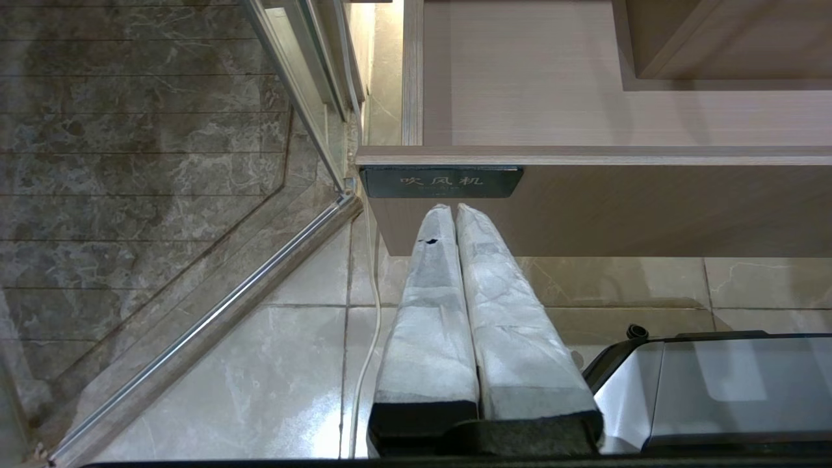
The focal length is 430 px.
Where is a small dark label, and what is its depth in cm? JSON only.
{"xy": [391, 181], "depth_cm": 26.3}
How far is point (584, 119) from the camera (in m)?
0.46
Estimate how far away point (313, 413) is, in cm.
61.6
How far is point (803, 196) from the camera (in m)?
0.29
